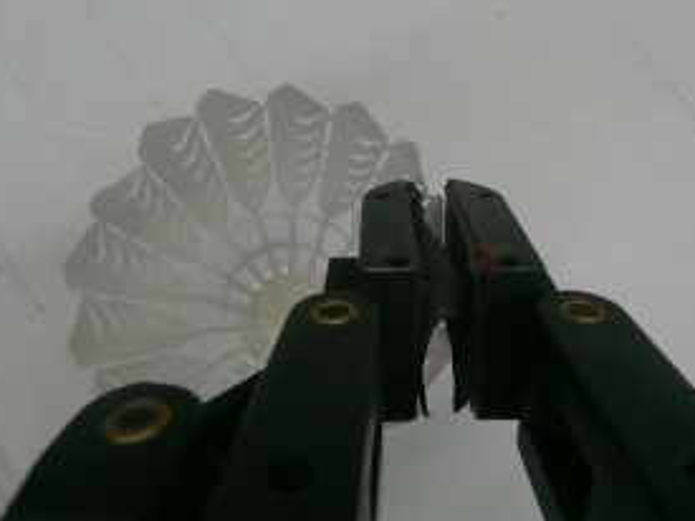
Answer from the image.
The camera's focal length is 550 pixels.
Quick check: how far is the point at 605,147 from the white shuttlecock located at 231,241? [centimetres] About 13 centimetres apart.
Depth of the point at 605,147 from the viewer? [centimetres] 18 centimetres from the camera.
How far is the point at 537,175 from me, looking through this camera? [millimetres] The point at 537,175 sits about 177 millimetres away.
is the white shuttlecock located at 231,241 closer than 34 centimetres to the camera Yes.
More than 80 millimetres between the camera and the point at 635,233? Yes.
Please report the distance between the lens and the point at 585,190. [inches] Close to 7 inches.
